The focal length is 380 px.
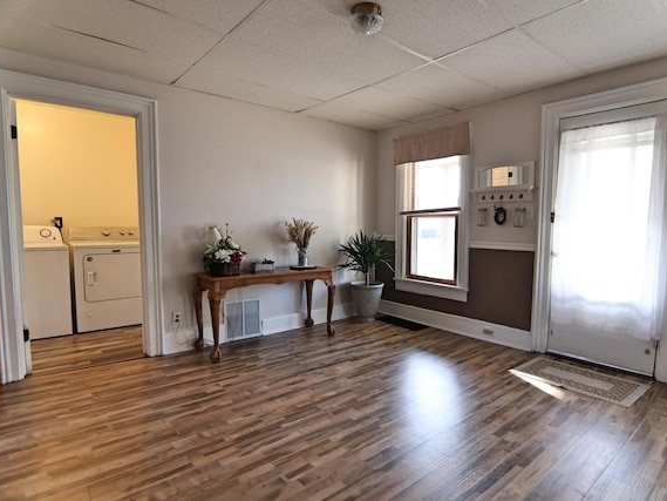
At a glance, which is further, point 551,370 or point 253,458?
point 551,370

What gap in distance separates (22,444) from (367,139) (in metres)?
4.29

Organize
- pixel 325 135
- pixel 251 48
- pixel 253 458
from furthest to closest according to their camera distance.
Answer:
pixel 325 135 → pixel 251 48 → pixel 253 458

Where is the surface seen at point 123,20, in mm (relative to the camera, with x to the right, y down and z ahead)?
(-1239, -1360, 2287)

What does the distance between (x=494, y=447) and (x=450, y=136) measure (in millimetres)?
3095

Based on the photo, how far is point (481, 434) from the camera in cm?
214

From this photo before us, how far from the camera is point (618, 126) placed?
2910 millimetres

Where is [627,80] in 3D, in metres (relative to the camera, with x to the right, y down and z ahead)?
(2.27, -1.31, 2.86)

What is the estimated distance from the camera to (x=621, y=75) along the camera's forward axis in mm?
2892

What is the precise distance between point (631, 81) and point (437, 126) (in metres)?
1.79

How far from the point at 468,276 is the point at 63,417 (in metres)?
3.57

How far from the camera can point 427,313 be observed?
4.45 meters

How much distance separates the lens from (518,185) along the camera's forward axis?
3502 mm

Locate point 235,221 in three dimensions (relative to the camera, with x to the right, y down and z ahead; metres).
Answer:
(-0.99, -0.30, 3.87)

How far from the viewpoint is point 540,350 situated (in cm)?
344

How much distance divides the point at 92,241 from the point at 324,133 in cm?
308

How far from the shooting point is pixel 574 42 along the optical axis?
2.47 meters

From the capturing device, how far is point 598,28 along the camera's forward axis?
2.28m

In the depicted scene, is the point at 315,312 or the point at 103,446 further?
the point at 315,312

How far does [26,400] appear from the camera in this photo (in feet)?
8.49

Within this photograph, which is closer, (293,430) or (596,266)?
(293,430)

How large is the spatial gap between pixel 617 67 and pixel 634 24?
75cm

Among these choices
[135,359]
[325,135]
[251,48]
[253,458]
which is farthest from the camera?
[325,135]
